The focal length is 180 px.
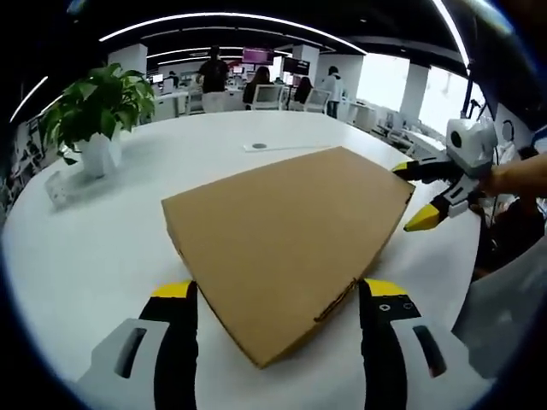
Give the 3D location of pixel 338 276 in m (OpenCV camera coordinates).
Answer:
(0.037, 0.046, 0.103)

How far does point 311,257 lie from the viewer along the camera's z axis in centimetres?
11.3

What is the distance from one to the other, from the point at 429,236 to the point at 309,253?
329 mm

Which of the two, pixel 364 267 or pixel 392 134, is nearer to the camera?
pixel 364 267

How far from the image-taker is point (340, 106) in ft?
11.314

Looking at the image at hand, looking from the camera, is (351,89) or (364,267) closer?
(364,267)

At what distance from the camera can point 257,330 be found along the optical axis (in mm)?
74

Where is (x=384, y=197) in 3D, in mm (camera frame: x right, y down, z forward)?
(117, -6, 179)

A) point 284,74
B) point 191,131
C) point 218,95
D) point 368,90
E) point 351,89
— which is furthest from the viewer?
point 351,89

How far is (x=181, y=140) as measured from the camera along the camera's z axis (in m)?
0.503

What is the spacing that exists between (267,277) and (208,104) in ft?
9.491

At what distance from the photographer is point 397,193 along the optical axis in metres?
0.191

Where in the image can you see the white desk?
(102, 248)

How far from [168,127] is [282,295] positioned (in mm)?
829

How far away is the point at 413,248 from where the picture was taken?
24.5cm

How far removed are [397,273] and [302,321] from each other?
0.679 feet

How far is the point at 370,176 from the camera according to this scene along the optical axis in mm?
213

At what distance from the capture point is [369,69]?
12.626 feet
